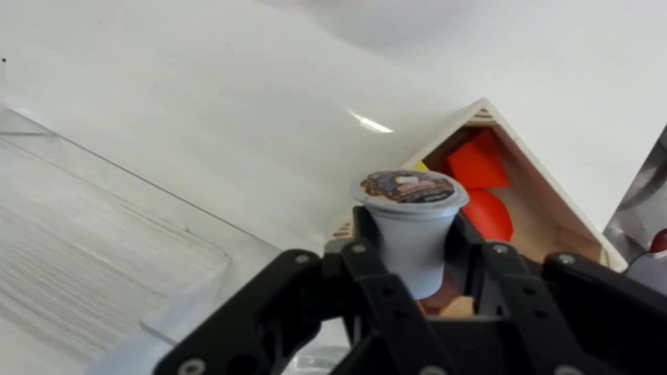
Question: Where along the depth axis is pixel x=438, y=323, counting from the camera?
Answer: About 9.4cm from the camera.

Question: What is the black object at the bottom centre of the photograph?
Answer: A robotic gripper.

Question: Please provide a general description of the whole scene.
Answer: A black gripper holds a small white cup with a printed lid above a white surface. Beneath it is an open, light-coloured box containing red pieces. A clear or white container lies to the left, and part of a shiny metallic object is visible at the right edge.

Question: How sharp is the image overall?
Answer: Somewhat soft and blurry.

